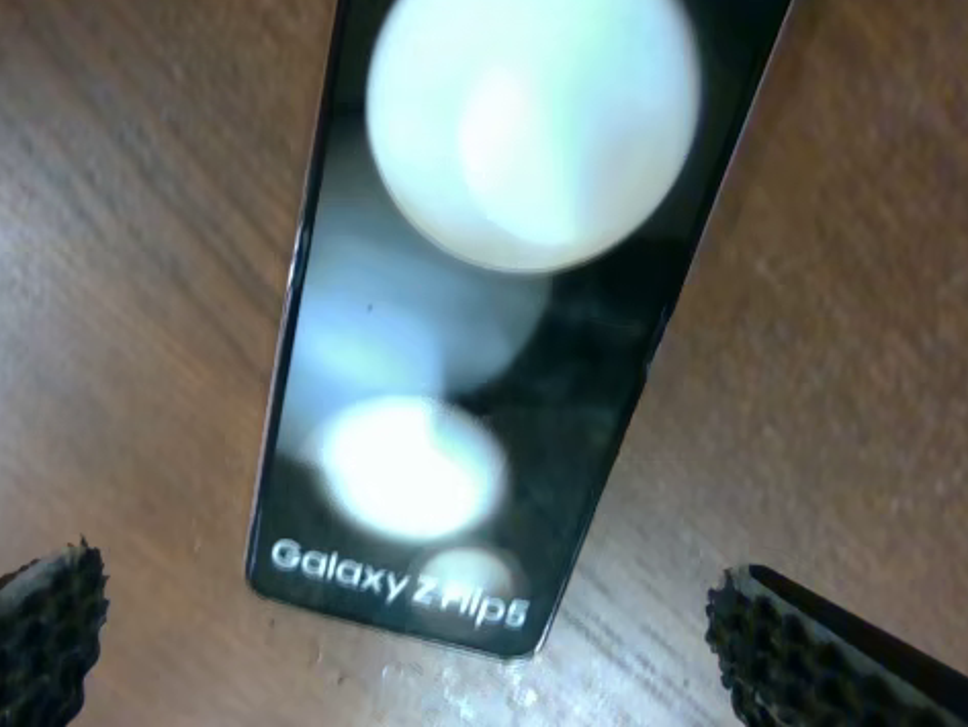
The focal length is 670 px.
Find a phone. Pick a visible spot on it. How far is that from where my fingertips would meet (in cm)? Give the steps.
Where the fingertips would meet: pixel (415, 594), depth ≈ 9.5 cm
Phone: pixel (537, 109), depth ≈ 11.7 cm
Ahead = object depth - fingertip depth = 11.7 - 9.5 = 2.2 cm
Right of the fingertips ≈ 2.1 cm
Down from the fingertips ≈ -7.8 cm
Total distance = √(ahead² + right² + down²) = √(2.2² + 2.1² + (-7.8)²) = 8.4 cm
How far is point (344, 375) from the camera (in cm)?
13.5
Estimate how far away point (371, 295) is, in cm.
12.9
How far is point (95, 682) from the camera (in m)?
0.183
